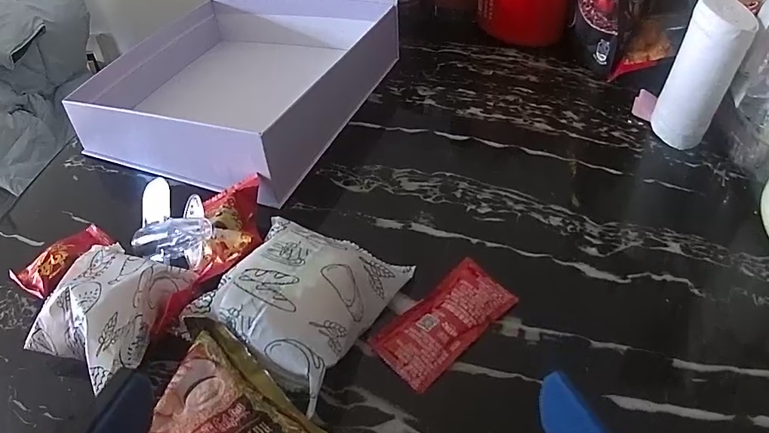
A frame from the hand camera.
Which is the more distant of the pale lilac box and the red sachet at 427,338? The pale lilac box.
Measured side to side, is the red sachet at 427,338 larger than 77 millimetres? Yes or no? No.
